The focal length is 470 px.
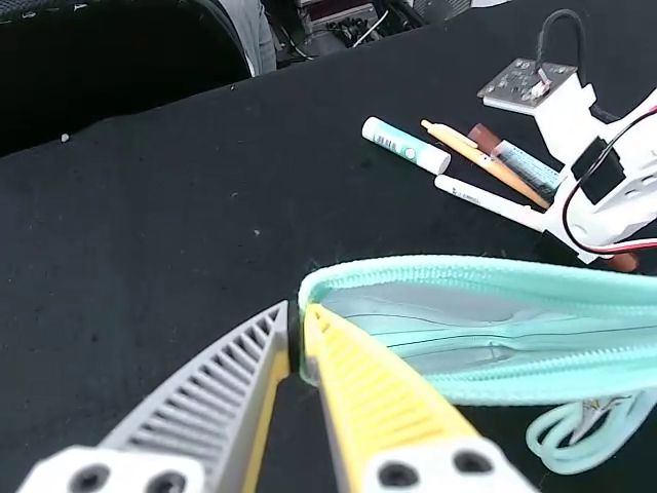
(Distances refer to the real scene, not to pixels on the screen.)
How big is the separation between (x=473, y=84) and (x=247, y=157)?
198 millimetres

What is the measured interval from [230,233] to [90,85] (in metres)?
0.218

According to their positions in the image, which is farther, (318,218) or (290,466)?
(318,218)

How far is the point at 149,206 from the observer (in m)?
0.371

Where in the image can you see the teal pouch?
(493,309)

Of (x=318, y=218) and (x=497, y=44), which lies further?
(x=497, y=44)

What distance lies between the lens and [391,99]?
0.395 metres

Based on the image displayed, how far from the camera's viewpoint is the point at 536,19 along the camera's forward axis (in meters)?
0.419

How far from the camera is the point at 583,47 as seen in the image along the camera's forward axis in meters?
0.396

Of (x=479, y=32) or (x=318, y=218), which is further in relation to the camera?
(x=479, y=32)

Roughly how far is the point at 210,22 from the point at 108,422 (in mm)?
345

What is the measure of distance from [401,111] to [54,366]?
12.69 inches

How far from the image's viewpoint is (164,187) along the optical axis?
0.378 metres

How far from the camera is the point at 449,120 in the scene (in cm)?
37.9

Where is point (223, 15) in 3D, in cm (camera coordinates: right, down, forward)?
(-8.9, -21.1, 44.1)

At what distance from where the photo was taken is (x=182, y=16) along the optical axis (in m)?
0.416

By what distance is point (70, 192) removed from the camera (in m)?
0.386

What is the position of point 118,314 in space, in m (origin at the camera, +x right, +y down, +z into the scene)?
(-0.141, 0.053, 0.332)
